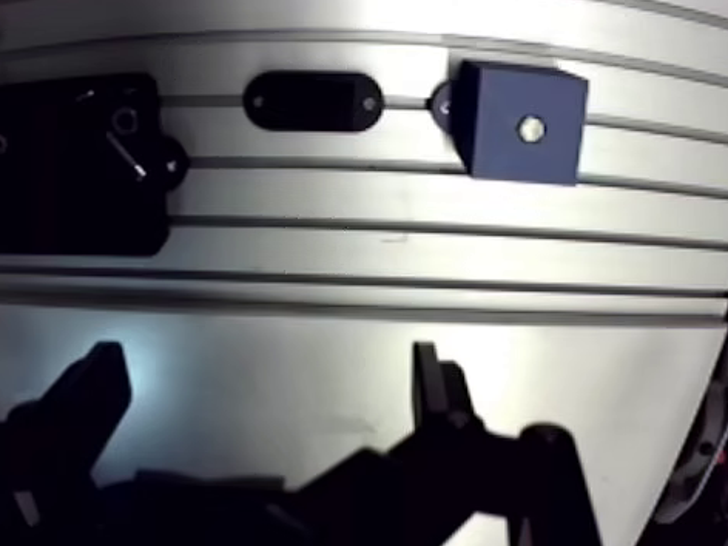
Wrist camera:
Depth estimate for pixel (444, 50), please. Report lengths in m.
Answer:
0.410
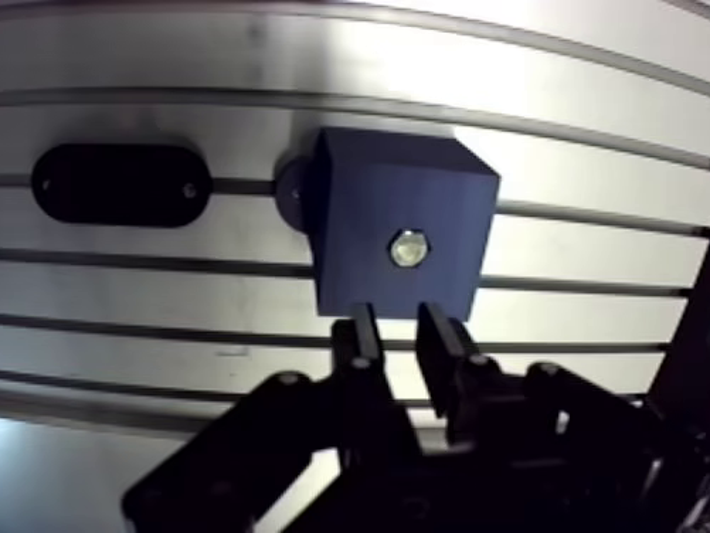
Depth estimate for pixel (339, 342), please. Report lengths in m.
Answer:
0.161
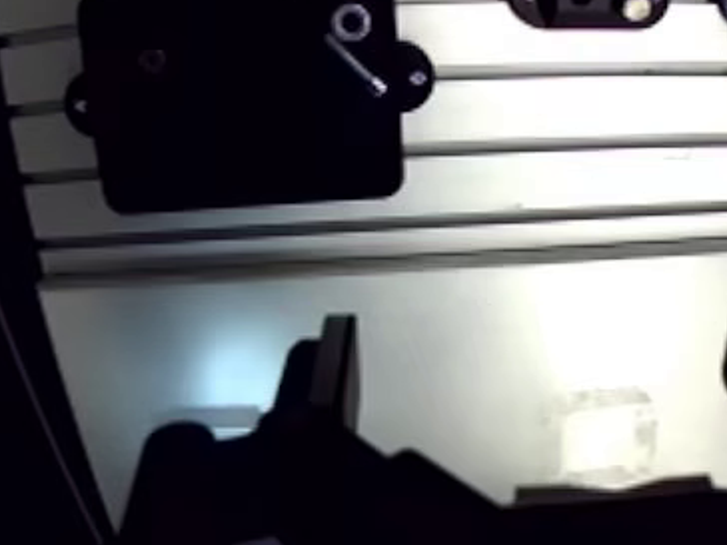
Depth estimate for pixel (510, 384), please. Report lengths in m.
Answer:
0.549
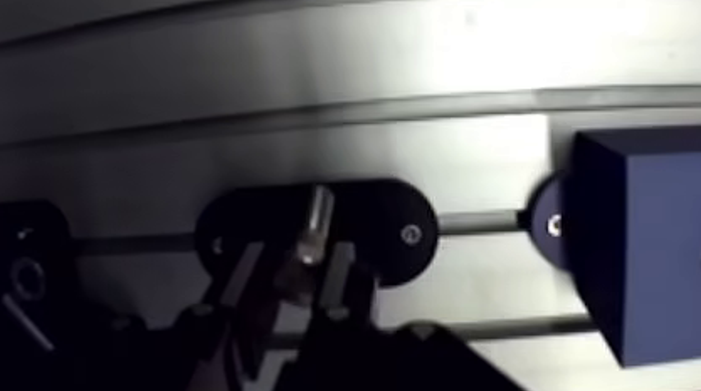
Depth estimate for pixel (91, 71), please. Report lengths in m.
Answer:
0.272
